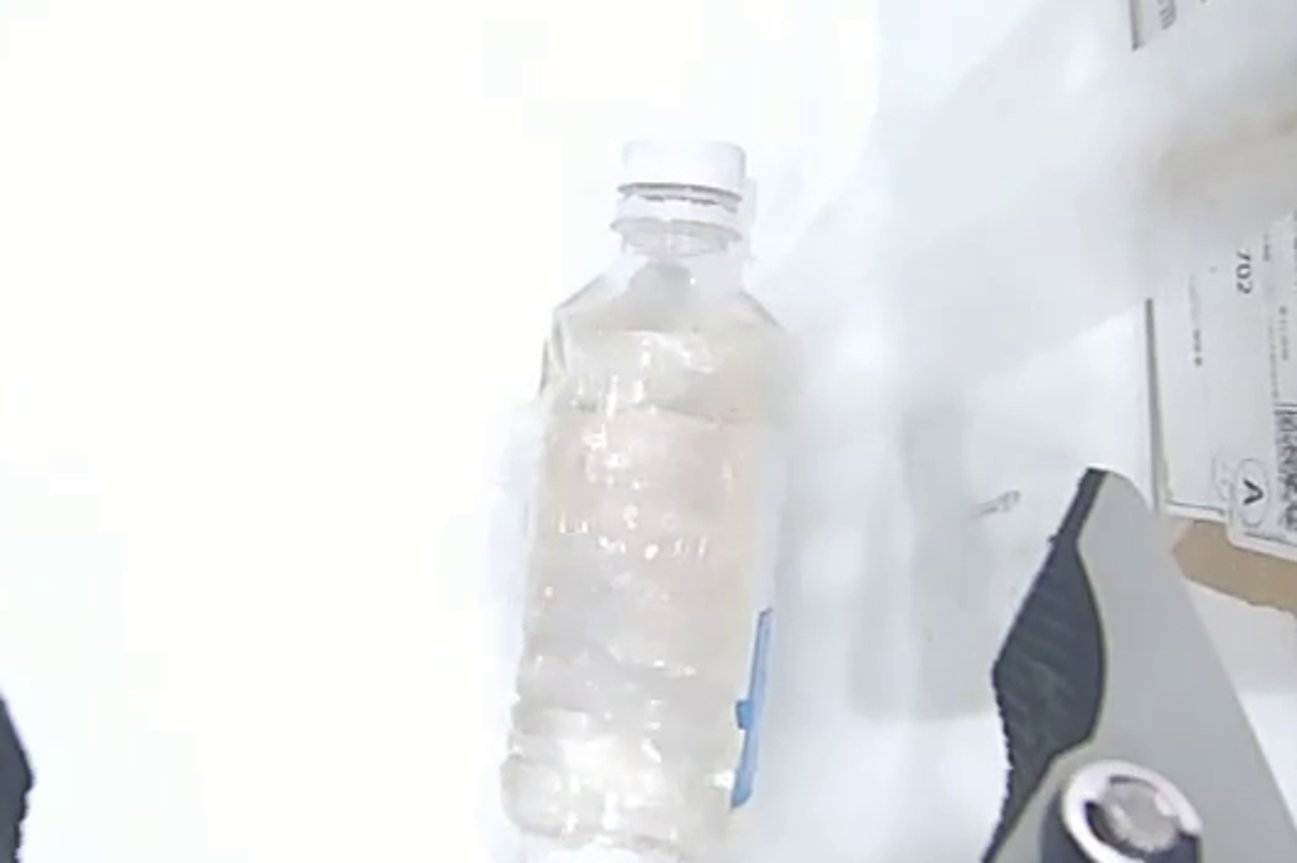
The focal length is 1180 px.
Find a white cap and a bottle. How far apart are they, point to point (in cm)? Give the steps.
White cap: at (649, 166), depth ≈ 31.5 cm
Bottle: at (659, 472), depth ≈ 27.0 cm
Offset across the image ≈ 8.0 cm
Depth offset = 31.5 - 27.0 = 4.5 cm
Total distance = √(offset across the image² + depth offset²) = √(8.0² + 4.5²) = 9.2 cm
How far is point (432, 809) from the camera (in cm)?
33.1
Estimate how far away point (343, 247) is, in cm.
32.5
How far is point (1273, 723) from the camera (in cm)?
30.4
